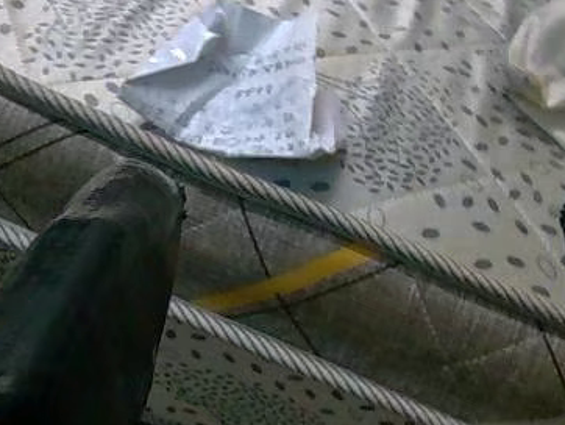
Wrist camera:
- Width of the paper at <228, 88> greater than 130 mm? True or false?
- False
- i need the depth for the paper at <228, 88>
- Roughly 296 mm
